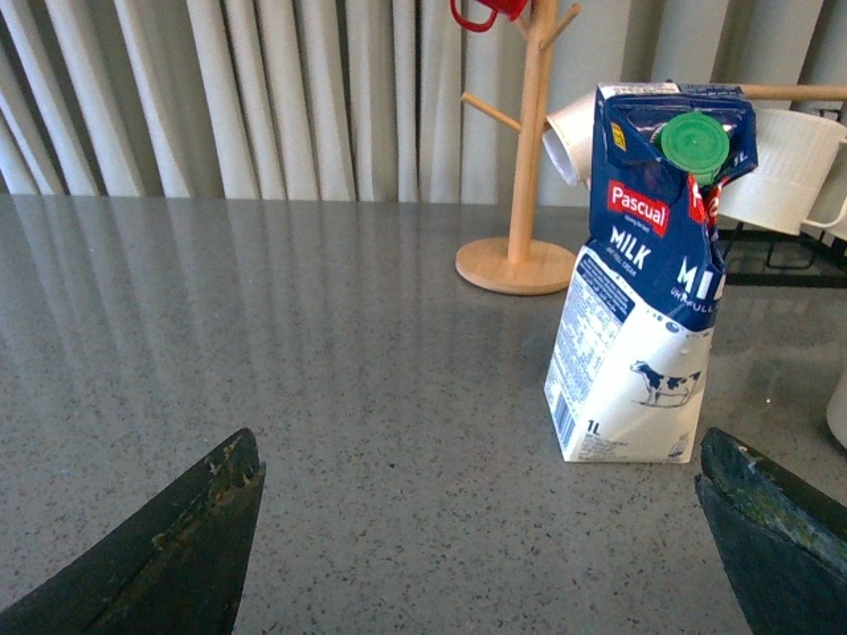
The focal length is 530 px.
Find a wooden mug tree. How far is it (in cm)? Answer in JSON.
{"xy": [516, 265], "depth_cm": 53.7}
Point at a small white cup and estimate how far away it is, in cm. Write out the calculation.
Location: (774, 197)
Edge pixels: (777, 230), (806, 114)
Size in pixels = √((806 − 777)² + (230 − 114)²) = 120 px
True size ≈ 9.9 cm
Depth = focal length × true size ÷ size in pixels = 530 × 9.9 ÷ 120 = 43.7 cm
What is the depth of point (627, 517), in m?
0.271
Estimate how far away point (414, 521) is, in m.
0.267
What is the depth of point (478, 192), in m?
0.755
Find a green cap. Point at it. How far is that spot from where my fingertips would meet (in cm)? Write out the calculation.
Where the fingertips would meet: at (470, 437), depth ≈ 10.2 cm
Green cap: at (692, 139), depth ≈ 22.8 cm
Forward = object depth − fingertip depth = 22.8 − 10.2 = 12.6 cm
Right of the fingertips ≈ 10.8 cm
Down from the fingertips ≈ -10.2 cm
Total distance = √(forward² + right² + down²) = √(12.6² + 10.8² + (-10.2)²) = 19.5 cm
